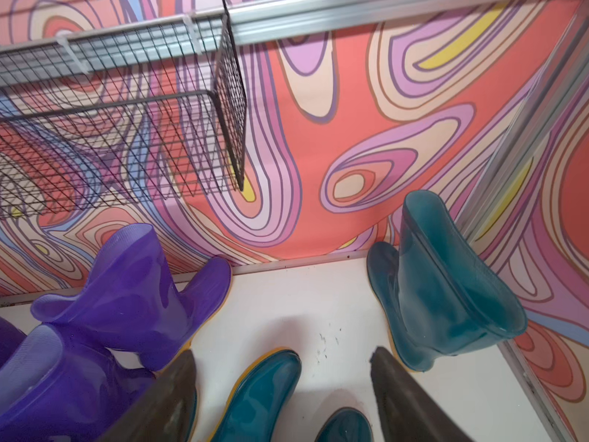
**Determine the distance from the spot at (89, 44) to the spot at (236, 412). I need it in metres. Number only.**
0.46

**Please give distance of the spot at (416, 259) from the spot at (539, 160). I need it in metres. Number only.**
0.29

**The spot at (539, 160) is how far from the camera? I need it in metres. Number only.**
0.40

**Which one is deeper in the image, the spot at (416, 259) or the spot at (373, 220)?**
spot at (373, 220)

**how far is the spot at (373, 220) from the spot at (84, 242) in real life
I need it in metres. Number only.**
0.64

